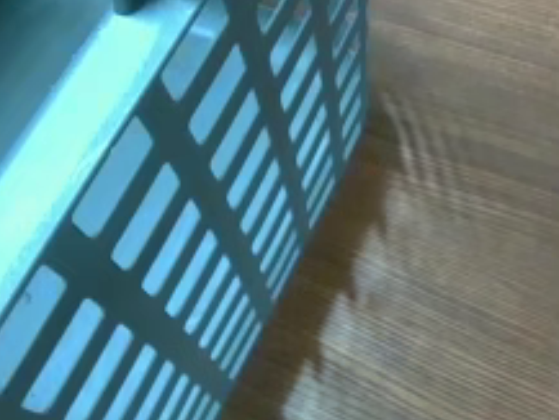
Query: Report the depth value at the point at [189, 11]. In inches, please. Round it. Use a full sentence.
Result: The estimated depth of the point at [189, 11] from the camera is 6 inches.
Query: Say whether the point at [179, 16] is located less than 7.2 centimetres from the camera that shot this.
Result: no
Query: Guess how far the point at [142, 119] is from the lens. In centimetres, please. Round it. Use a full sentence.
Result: The distance between the lens and the point at [142, 119] is 18 centimetres.
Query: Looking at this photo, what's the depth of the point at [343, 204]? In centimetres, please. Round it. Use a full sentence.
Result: The camera sees the point at [343, 204] at a depth of 43 centimetres.
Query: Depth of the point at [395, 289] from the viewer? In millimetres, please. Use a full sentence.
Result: The point at [395, 289] has a depth from the camera of 404 millimetres.
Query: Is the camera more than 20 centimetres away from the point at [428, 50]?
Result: yes
